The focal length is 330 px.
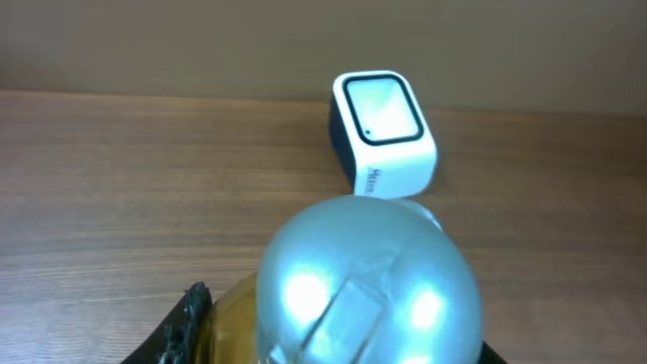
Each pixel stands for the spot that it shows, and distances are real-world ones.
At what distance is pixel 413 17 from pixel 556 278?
0.321m

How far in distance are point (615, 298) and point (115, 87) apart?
610 millimetres

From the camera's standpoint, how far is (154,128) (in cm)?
40.0

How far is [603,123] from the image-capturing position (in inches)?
19.79

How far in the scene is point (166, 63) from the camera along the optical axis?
1.363ft

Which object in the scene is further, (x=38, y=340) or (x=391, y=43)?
(x=391, y=43)

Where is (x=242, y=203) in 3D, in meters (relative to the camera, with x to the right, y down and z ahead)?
(-0.084, 0.021, 0.335)

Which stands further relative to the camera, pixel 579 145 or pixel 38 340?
pixel 579 145

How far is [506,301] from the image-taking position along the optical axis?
0.287 m

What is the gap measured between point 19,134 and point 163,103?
157mm

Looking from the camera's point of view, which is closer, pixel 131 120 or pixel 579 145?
pixel 131 120

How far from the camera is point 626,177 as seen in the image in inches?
16.52

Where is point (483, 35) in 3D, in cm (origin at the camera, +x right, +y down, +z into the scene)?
(20.2, -18.6, 41.3)

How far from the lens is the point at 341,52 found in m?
0.420

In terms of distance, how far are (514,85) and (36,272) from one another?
59.1 centimetres

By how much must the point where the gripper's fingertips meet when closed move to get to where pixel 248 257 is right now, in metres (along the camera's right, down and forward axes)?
(-0.068, 0.033, 0.199)

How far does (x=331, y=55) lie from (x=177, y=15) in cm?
18.6

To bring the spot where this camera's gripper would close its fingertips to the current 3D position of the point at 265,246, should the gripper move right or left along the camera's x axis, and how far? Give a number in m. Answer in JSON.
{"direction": "left", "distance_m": 0.054}

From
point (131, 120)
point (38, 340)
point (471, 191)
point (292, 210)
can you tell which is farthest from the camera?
point (131, 120)

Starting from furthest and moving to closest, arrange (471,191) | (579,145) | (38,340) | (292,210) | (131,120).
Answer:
(579,145), (131,120), (471,191), (292,210), (38,340)

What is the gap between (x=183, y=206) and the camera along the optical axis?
0.325m

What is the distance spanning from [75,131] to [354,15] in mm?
357

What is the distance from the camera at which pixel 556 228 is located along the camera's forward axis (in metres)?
0.350

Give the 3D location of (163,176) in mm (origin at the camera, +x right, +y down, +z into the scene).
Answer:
(-173, -7, 349)

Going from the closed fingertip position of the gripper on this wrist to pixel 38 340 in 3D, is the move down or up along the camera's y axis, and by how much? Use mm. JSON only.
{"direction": "down", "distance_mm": 79}

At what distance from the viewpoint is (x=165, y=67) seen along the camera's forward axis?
0.419 metres

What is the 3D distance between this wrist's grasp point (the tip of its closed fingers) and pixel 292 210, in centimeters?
24.1
